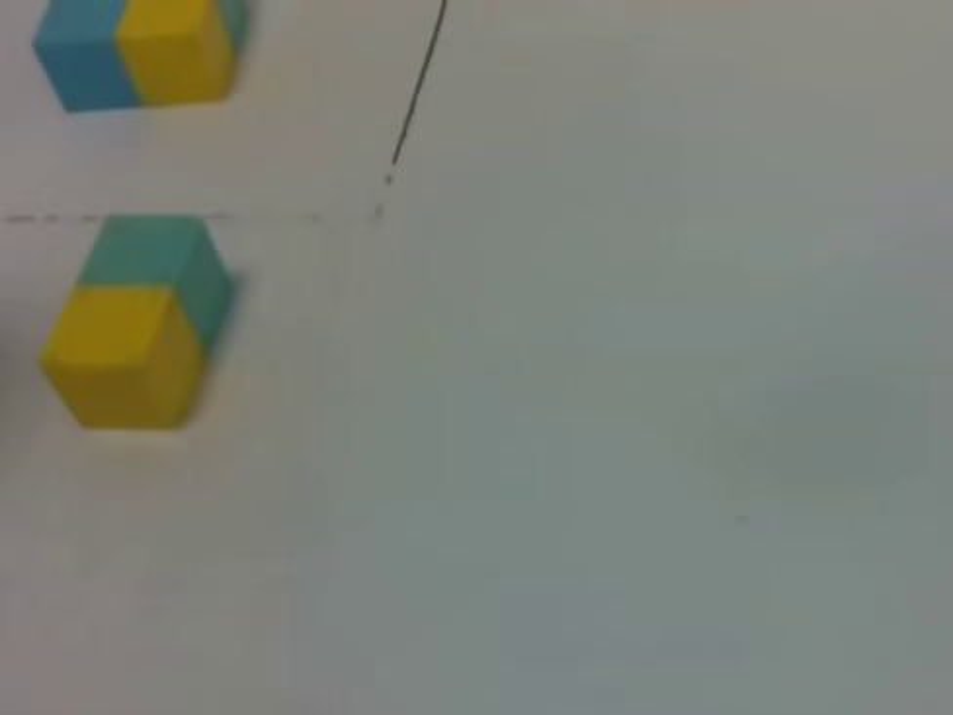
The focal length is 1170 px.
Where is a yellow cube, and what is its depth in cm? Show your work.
Pixel: (124, 360)
Endpoints: (122, 286), (122, 426)
Size in the image = 426 − 286 = 140 px
Physical size ≈ 5.3 cm
Distance = focal length × physical size ÷ size in the image = 1170 × 5.3 ÷ 140 = 44.3 cm
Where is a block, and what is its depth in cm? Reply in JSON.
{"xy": [75, 47], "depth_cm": 54.3}
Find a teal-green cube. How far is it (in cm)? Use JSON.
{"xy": [141, 249], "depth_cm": 45.9}
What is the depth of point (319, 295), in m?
0.490
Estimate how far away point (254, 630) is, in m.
0.396
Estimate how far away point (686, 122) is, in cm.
54.3
